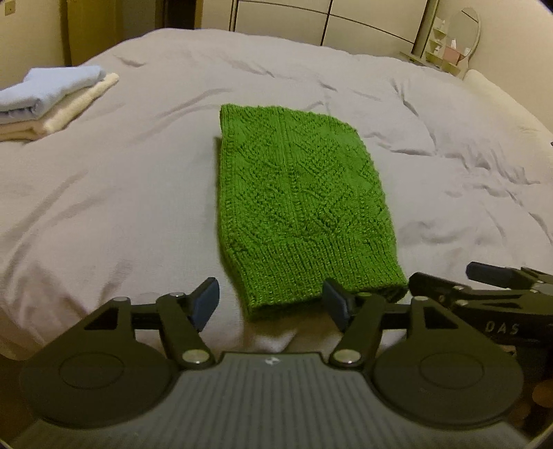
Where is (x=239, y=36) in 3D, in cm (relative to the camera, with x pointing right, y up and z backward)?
(-15.7, 87.2, -99.4)

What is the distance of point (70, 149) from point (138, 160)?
0.138 m

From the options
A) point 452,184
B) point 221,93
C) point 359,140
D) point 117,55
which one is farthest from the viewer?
point 117,55

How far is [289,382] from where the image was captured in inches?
2.01

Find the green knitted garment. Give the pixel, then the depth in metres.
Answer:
[294,207], 0.236 metres

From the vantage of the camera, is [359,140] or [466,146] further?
[466,146]

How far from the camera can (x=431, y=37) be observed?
1500 millimetres

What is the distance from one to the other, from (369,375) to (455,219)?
375 millimetres

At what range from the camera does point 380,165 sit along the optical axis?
387mm

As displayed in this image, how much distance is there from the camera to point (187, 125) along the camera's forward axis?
38.3 cm

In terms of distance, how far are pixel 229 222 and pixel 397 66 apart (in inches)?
47.51

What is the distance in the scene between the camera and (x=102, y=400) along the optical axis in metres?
0.037

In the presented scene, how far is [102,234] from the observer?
22.0 centimetres

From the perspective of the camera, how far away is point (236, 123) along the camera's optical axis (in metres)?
0.310

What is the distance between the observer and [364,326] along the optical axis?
7.4cm

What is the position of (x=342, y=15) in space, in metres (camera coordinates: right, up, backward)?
(0.588, 1.727, -1.609)

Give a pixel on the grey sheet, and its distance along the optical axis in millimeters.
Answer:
(103, 207), 241 millimeters

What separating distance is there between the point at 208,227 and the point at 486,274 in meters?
0.282

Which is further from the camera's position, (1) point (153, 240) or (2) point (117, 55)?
(2) point (117, 55)
